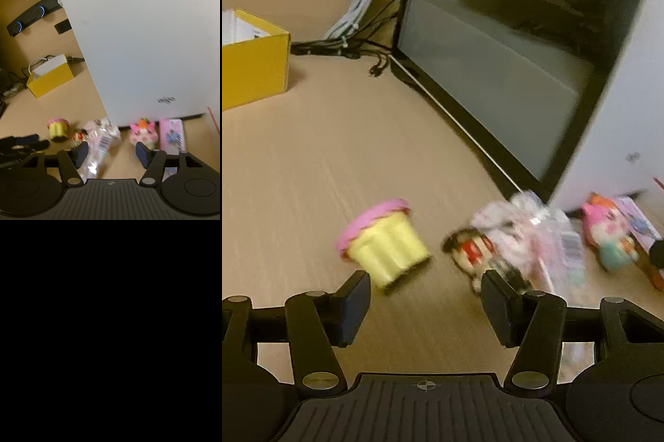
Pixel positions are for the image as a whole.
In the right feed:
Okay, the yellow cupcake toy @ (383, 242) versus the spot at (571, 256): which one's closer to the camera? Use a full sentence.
When the yellow cupcake toy @ (383, 242) and the spot at (571, 256) are compared by distance to the camera, the closer is the yellow cupcake toy @ (383, 242).
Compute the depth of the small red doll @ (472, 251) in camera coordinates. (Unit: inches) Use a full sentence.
Relative to the camera, the small red doll @ (472, 251) sits at a depth of 9.7 inches.
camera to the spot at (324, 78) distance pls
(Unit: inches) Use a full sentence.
The spot at (324, 78) is at a depth of 17.2 inches.
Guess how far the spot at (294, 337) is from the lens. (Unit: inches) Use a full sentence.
From the viewpoint of this photo, the spot at (294, 337) is 2.9 inches away.
